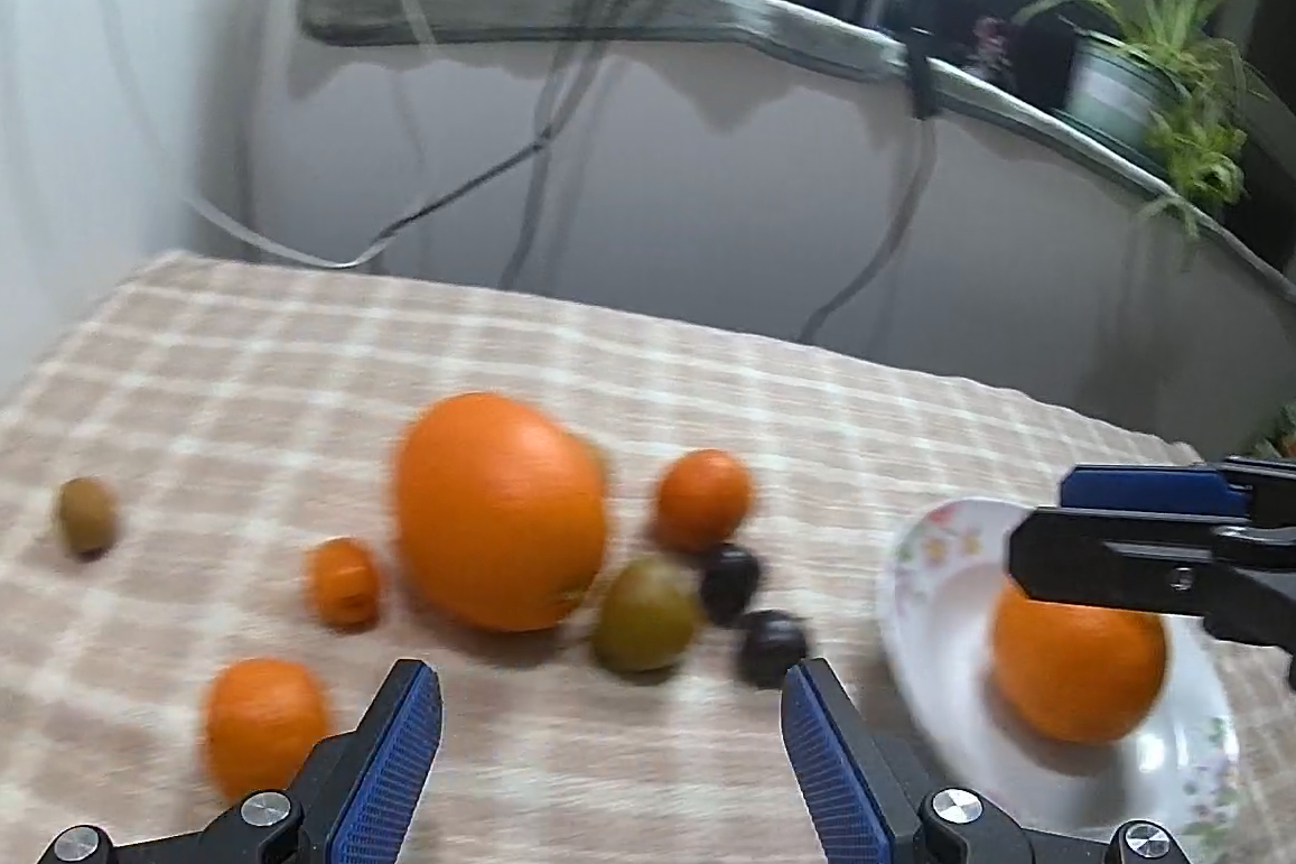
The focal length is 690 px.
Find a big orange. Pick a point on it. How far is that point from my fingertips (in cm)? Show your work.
Where the fingertips would meet: pixel (611, 675), depth ≈ 13.1 cm
Big orange: pixel (499, 494), depth ≈ 18.1 cm
Ahead = object depth - fingertip depth = 18.1 - 13.1 = 5.0 cm
Right of the fingertips ≈ -3.0 cm
Down from the fingertips ≈ -3.5 cm
Distance = √(ahead² + right² + down²) = √(5.0² + (-3.0)² + (-3.5)²) = 6.8 cm
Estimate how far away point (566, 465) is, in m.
0.193
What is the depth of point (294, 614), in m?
0.194
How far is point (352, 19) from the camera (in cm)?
36.9
